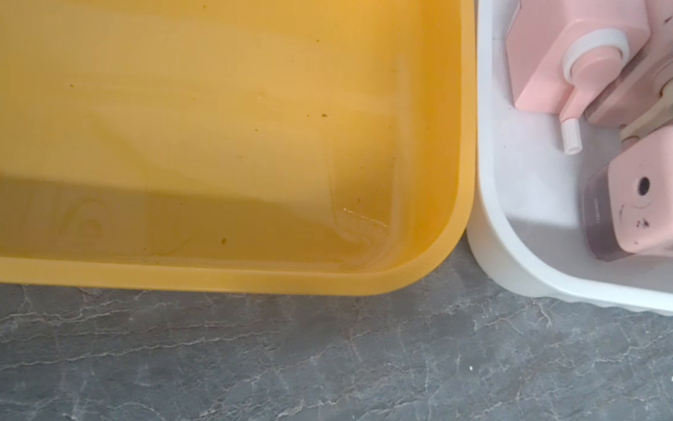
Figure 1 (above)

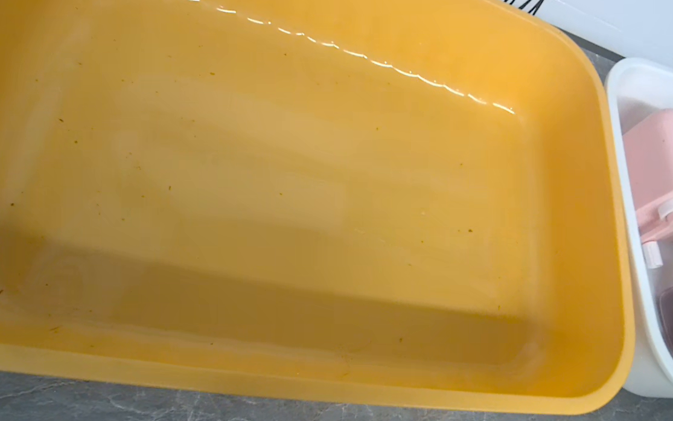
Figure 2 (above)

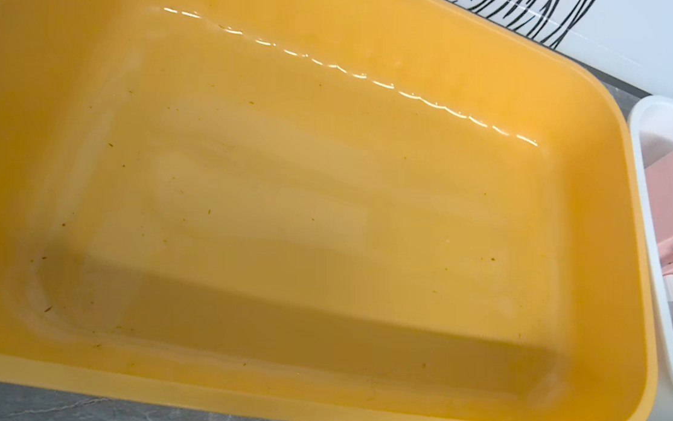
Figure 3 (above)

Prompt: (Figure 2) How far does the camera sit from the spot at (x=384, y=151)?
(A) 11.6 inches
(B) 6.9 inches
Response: A

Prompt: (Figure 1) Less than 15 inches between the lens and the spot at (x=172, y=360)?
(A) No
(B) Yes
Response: B

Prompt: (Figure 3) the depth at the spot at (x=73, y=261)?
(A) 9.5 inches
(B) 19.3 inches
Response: A

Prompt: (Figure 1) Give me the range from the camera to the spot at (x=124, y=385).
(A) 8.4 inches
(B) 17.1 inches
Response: A

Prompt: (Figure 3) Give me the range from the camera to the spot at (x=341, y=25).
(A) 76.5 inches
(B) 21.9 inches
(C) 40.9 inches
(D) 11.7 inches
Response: D

